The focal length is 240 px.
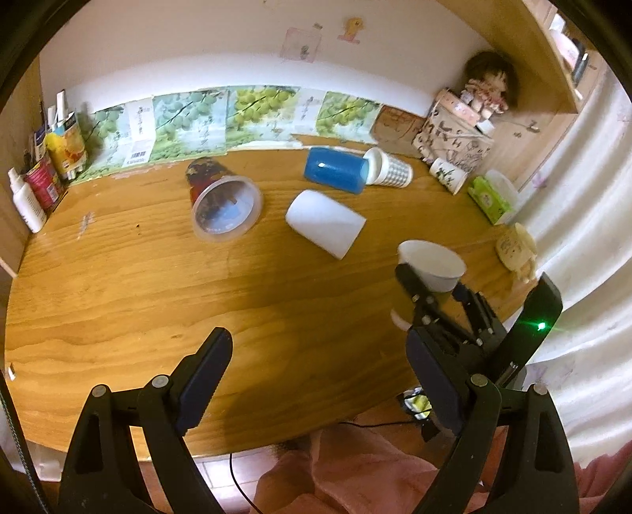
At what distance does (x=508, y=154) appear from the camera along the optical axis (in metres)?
0.48

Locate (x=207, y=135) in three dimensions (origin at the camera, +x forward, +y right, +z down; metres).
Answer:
(0.400, -0.215, -0.256)

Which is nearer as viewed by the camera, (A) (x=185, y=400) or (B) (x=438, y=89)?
(A) (x=185, y=400)

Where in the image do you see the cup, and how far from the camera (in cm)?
[433, 265], 20.2 cm

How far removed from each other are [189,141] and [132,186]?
15.0 centimetres

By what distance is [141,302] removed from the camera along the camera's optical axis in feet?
0.71

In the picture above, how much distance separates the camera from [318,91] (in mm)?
420

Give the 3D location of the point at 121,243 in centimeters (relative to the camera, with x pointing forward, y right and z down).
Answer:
(24.3, -25.5, -2.8)

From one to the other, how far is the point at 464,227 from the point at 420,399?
2.329 ft

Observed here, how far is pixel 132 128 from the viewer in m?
0.32

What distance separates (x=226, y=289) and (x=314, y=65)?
444 mm

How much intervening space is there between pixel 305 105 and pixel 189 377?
53.5cm

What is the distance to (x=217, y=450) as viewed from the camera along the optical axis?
16.5 centimetres

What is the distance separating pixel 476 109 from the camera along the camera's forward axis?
43.4 centimetres

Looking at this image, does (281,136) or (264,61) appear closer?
(264,61)

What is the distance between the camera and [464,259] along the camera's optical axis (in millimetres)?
402

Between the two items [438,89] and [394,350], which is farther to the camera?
[438,89]

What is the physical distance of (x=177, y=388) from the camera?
0.215 ft
